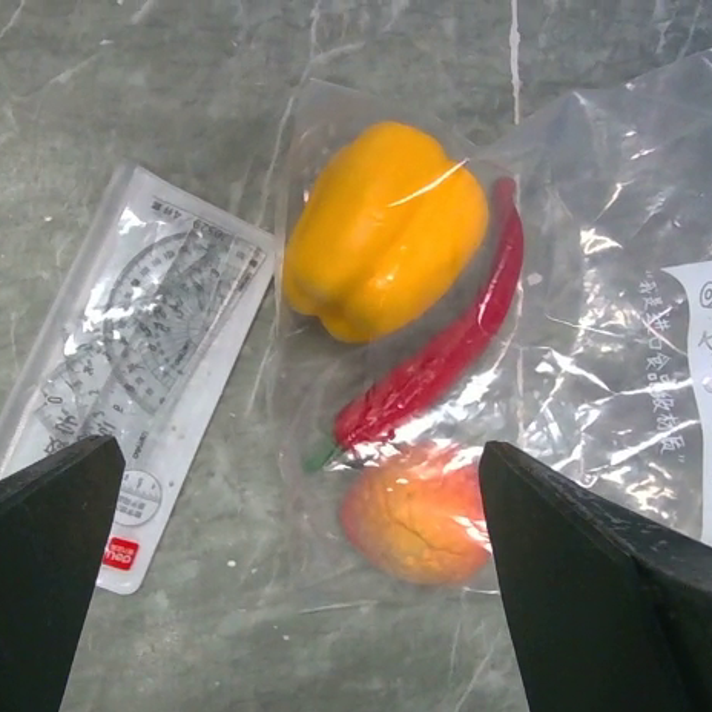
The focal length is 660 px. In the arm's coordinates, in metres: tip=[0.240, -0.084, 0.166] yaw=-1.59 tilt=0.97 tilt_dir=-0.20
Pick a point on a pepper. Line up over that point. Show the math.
Pepper: at (387, 234)
Where the gripper would land: (223, 429)
Gap right in the image ≈ 0.055 m
Gap up in the image ≈ 0.077 m
Image right, in the arm's axes = (cos(yaw), sin(yaw)) = (cos(-1.59), sin(-1.59)) = (-0.019, -1.000)
Image up, in the arm's axes = (-sin(yaw), cos(yaw)) = (1.000, -0.019)
Move = gap right × image right + gap up × image up = 0.055 × (-0.019, -1.000) + 0.077 × (1.000, -0.019) = (0.076, -0.056) m
New position = tip + move = (0.240, -0.084) + (0.076, -0.056) = (0.316, -0.140) m
Length of the move = √(0.076² + (-0.056)²) = 0.094 m
Lined up already (within 0.02 m)? 0.094 ≥ 0.02, so no
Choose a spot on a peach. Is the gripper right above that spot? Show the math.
Peach: at (410, 507)
Where the gripper would land: (223, 429)
Gap right in the image ≈ 0.070 m
Gap up in the image ≈ -0.030 m
Image right, in the arm's axes = (cos(yaw), sin(yaw)) = (cos(-1.59), sin(-1.59)) = (-0.019, -1.000)
Image up, in the arm's axes = (-sin(yaw), cos(yaw)) = (1.000, -0.019)
Move = gap right × image right + gap up × image up = 0.070 × (-0.019, -1.000) + (-0.030) × (1.000, -0.019) = (-0.031, -0.069) m
New position = tip + move = (0.240, -0.084) + (-0.031, -0.069) = (0.209, -0.153) m
Length of the move = √((-0.031)² + (-0.069)²) = 0.076 m
Lined up (within 0.02 m)? 0.076 ≥ 0.02, so no
